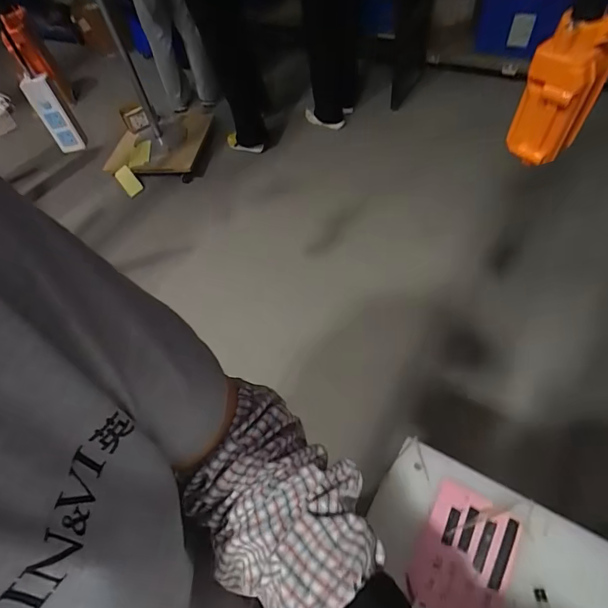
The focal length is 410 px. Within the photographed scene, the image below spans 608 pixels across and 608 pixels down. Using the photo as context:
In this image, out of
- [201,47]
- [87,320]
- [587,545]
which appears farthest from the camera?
[201,47]

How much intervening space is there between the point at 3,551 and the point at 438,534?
322mm

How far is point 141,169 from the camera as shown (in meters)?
1.94

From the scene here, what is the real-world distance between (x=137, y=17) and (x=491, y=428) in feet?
8.26

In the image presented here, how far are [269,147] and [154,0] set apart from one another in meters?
0.89

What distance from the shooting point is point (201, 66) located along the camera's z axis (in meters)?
2.08

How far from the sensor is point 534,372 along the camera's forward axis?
53.98 inches

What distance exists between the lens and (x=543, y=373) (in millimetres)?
1370

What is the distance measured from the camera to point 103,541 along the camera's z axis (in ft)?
0.55

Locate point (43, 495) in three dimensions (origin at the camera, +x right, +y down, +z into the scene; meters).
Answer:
(-0.100, 0.073, 0.153)

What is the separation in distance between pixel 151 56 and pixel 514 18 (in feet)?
6.25

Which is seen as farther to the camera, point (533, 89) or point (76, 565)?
point (533, 89)

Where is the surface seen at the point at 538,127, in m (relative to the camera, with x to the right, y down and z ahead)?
(0.215, -0.162, 0.383)

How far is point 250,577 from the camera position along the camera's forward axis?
0.25 m

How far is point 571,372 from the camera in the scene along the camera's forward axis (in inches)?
53.69

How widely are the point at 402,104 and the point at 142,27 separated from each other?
1486 mm

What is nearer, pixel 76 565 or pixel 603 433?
pixel 76 565

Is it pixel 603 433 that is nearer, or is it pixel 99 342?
pixel 99 342

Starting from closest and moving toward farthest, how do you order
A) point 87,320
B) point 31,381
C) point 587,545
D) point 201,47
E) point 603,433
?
point 31,381, point 87,320, point 587,545, point 603,433, point 201,47

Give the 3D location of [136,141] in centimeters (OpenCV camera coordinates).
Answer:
(-82.1, -79.7, 193.9)

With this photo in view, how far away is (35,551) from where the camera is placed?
0.477 ft

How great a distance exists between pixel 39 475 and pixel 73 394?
0.104ft

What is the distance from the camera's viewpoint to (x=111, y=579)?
0.17m
